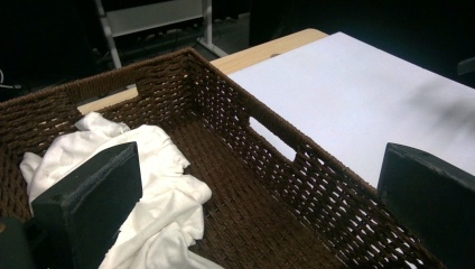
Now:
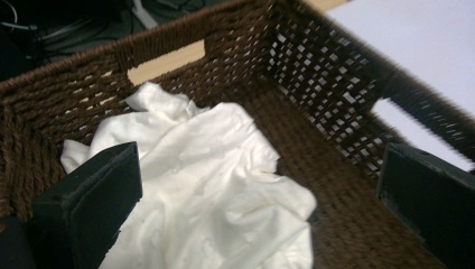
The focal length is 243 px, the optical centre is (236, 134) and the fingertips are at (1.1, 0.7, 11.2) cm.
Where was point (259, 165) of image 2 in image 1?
[170, 166]
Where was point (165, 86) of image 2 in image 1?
[107, 116]
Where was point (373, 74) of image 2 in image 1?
[240, 100]
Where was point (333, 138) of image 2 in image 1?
[237, 152]
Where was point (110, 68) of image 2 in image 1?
[63, 101]
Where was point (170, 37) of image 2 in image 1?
[108, 81]
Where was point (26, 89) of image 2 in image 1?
[1, 112]
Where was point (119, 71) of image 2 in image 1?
[69, 103]
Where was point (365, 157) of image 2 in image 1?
[254, 161]
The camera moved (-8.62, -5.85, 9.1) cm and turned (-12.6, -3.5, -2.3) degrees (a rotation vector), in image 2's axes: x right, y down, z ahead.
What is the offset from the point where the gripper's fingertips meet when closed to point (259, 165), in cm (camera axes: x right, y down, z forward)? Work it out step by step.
Match in image 1: (170, 166)
Lens distortion: small
Without the rotation = (170, 166) rotated by (12.6, 3.5, 2.3) degrees = (186, 110)
Shift in x = 186 − 259 = -73 px
Pixels from centre = 186 − 236 = -50 px
Depth = (focal length × move right − pixels from centre × move ahead) ÷ shift = (243 × (-8.62) − (-50) × 9.1) ÷ (-73) = (-2094.66 − (-455)) ÷ (-73) = -1639.66 ÷ (-73) = 22.5 cm
Right of the camera = (x − centre x) × depth ÷ focal length = (259 − 236) × 22.5 ÷ 243 = 2.1 cm
Down from the camera = (y − centre y) × depth ÷ focal length = (165 − 134) × 22.5 ÷ 243 = 2.9 cm
From the fingertips = (right, down, depth) − fingertips = (2.1, 2.9, 22.5) − (1.1, 0.7, 11.2) = (1.0, 2.2, 11.3) cm
Between the fingers? no
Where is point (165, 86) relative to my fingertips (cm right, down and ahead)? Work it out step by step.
Match in image 1: (107, 116)
Lens distortion: small
Without the rotation = (107, 116) rotated by (12.6, 3.5, 2.3) degrees = (122, 57)
Shift in x = 122 − 165 = -43 px
Pixels from centre = 122 − 236 = -114 px
Depth = (focal length × move right − pixels from centre × move ahead) ÷ shift = (243 × (-8.62) − (-114) × 9.1) ÷ (-43) = (-2094.66 − (-1037.4)) ÷ (-43) = -1057.26 ÷ (-43) = 24.6 cm
Right of the camera = (x − centre x) × depth ÷ focal length = (165 − 236) × 24.6 ÷ 243 = -7.2 cm
Down from the camera = (y − centre y) × depth ÷ focal length = (86 − 134) × 24.6 ÷ 243 = -4.9 cm
From the fingertips = (right, down, depth) − fingertips = (-7.2, -4.9, 24.6) − (1.1, 0.7, 11.2) = (-8.3, -5.6, 13.4) cm
Between the fingers? no
